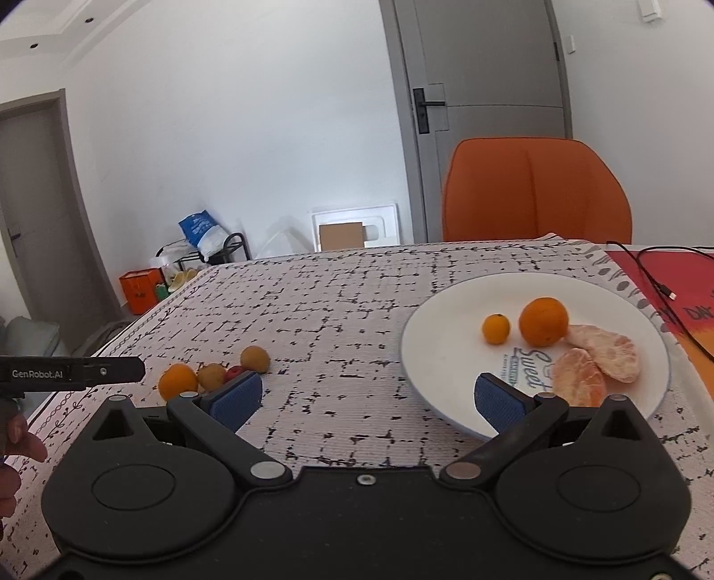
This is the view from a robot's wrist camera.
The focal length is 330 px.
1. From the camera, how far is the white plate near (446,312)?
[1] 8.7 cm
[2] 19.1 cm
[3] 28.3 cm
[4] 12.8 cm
[3] 28.3 cm
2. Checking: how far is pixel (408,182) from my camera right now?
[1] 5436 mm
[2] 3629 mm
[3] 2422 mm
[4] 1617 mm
[4] 1617 mm
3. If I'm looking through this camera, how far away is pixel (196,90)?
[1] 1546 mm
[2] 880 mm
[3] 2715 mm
[1] 1546 mm
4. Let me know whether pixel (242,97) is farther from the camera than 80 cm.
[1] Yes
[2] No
[1] Yes
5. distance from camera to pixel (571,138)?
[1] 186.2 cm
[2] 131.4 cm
[2] 131.4 cm
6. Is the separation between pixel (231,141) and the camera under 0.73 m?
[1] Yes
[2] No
[2] No
